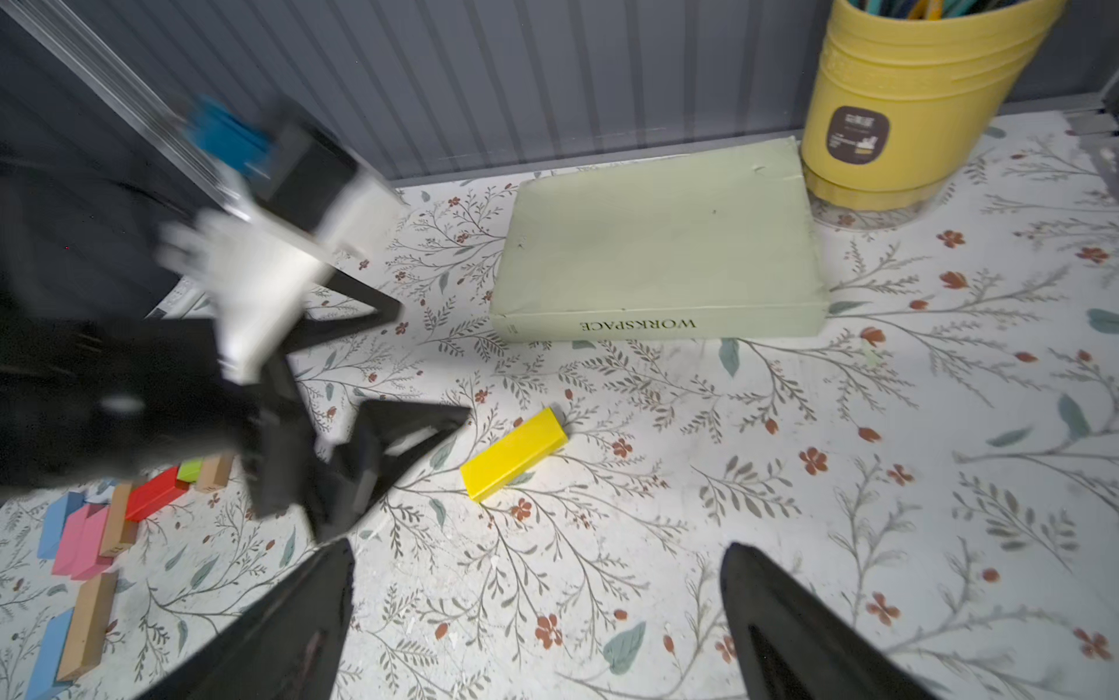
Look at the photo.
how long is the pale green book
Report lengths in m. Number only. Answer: 0.271
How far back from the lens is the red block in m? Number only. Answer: 0.411
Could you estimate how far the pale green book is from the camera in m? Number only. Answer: 0.346
